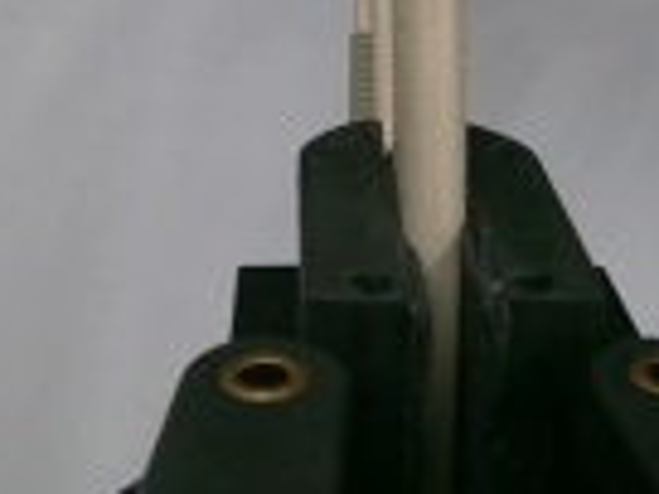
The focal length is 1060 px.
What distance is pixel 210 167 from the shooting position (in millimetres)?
356

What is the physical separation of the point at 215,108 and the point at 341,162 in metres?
0.28

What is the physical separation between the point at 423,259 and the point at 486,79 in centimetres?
31.4

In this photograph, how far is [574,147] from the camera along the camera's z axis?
1.217 feet

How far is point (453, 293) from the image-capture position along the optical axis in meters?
0.09

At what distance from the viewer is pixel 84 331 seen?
31.4cm

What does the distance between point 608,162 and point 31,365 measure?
0.20m

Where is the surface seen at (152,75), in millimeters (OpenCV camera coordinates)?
(-65, -63, 380)

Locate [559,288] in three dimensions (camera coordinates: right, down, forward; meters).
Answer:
(0.017, 0.003, 0.077)

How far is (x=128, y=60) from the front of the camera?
383mm

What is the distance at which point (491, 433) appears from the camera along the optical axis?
0.257 ft

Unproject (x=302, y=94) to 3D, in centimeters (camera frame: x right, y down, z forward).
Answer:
(-1.0, -5.6, 37.9)

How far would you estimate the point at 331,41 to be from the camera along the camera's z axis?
0.40 metres

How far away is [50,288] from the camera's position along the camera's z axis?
32.3 cm

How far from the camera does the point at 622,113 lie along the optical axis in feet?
1.25
